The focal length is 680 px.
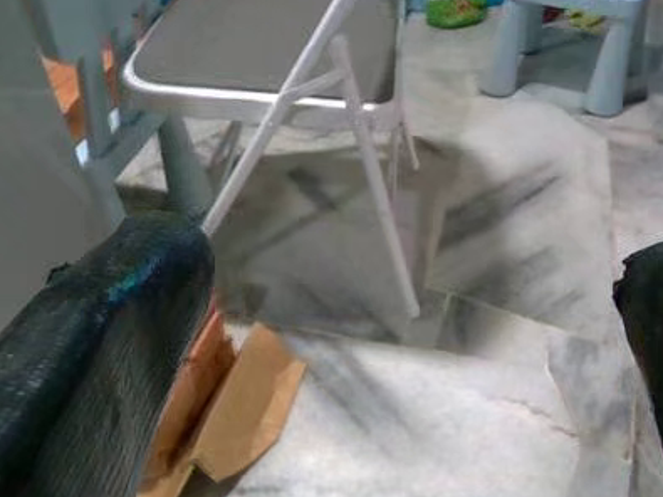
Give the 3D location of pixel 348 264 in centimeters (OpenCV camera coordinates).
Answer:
(3.0, 2.8, 117.6)

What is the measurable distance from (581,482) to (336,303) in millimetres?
446

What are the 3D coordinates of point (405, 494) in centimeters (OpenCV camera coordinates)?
(9.5, 31.6, 88.2)

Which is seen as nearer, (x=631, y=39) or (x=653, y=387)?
(x=653, y=387)

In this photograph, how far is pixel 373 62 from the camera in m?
0.902

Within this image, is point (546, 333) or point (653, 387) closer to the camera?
point (653, 387)

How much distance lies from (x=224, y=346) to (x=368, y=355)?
0.713 ft

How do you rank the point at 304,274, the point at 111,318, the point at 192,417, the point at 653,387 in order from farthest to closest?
the point at 304,274
the point at 192,417
the point at 653,387
the point at 111,318

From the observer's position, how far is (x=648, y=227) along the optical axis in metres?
1.225

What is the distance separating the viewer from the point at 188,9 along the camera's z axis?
101.0 centimetres

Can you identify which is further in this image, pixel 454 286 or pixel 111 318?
pixel 454 286

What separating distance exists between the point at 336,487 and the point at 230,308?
0.350 m

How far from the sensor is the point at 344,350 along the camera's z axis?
1043 millimetres

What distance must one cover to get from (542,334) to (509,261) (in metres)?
0.164

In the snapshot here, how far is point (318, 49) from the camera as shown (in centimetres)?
77.7

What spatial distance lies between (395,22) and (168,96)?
362mm

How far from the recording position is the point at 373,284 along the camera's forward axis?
1138 millimetres

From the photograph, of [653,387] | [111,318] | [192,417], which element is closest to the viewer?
[111,318]

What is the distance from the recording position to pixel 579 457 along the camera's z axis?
2.974 feet

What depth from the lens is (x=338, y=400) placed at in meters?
0.982

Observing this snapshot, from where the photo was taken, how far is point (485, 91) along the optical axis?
156.4 centimetres

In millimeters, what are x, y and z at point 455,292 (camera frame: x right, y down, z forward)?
(205, 73, 1121)

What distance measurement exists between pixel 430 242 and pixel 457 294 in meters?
0.129
